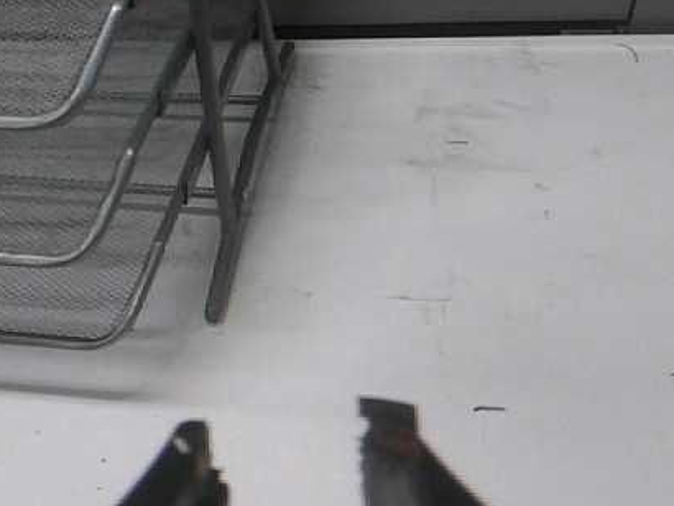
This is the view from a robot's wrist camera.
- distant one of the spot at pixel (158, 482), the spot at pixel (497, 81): spot at pixel (497, 81)
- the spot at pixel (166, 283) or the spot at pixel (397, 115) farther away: spot at pixel (397, 115)
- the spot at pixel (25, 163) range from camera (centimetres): 53.8
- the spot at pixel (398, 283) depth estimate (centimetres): 46.4
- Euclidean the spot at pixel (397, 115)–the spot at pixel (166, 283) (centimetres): 20.8
